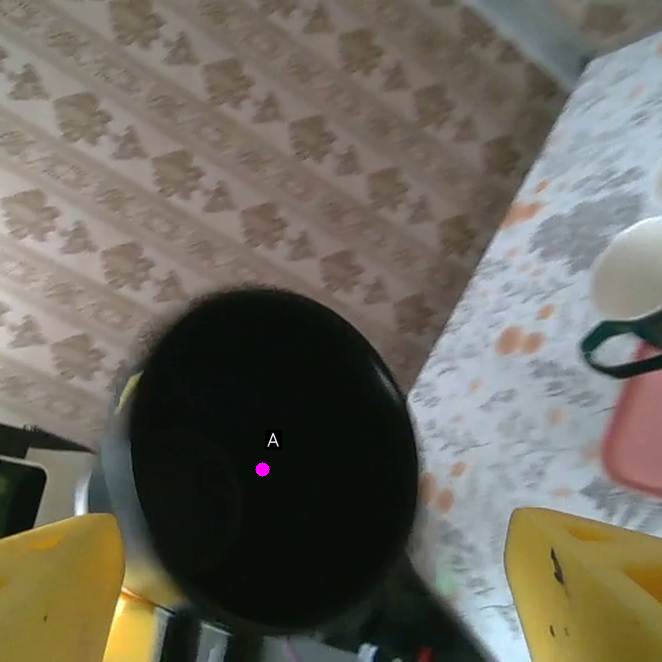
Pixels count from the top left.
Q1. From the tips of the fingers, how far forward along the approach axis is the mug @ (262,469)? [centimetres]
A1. 7 centimeters

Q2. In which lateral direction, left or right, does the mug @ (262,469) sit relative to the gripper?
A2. Left

